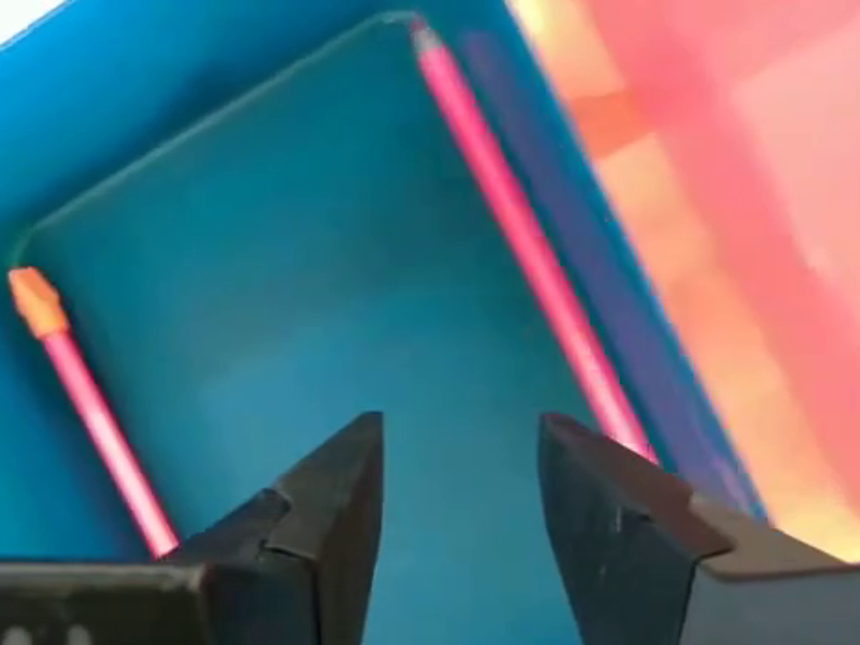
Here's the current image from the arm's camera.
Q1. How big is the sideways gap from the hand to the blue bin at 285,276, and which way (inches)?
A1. Left 2.1 inches

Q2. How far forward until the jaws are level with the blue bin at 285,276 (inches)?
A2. About 3.9 inches

